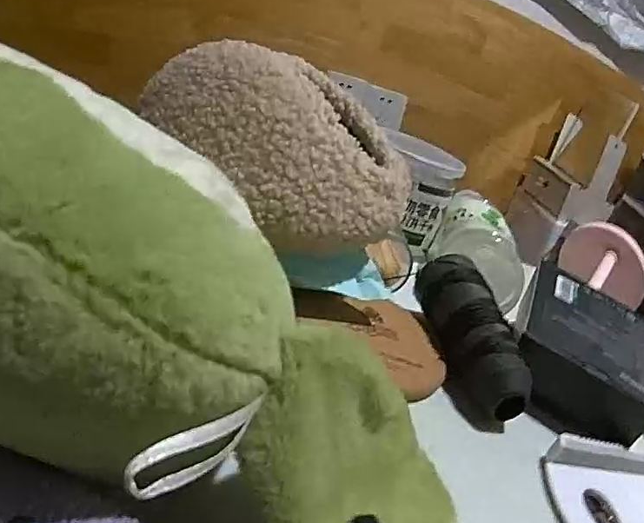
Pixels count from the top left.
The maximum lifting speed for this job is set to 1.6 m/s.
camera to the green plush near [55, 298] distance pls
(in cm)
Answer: 8.9
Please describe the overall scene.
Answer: A large green and white plush item with a white fabric loop fills the left side of a cluttered white surface, with a fuzzy beige item behind it. Further right are plastic containers, a black cylindrical object, a dark box and a round pink object. A wooden panel with a socket plate stands in the background.
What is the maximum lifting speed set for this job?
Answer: 1.6 m/s
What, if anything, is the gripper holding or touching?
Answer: No gripper fingers are clearly visible, so nothing can be seen being held or touched by them.
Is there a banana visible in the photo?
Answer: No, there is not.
